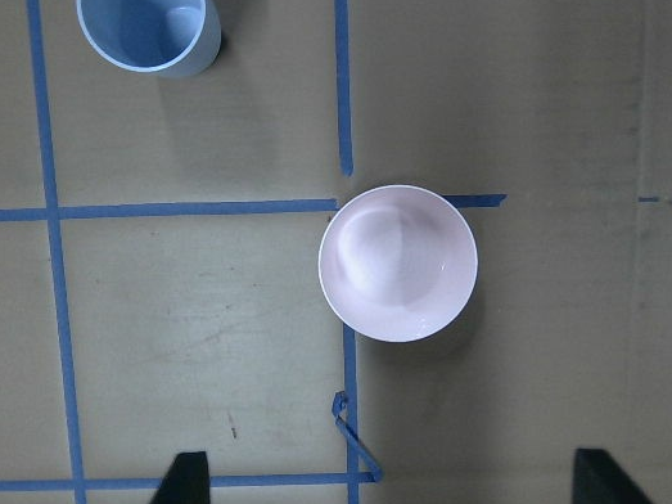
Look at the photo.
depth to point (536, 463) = 514 millimeters
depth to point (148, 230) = 487 millimeters
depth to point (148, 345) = 503 millimeters
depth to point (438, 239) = 468 millimeters
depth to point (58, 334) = 504 millimeters
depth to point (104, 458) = 522 millimeters
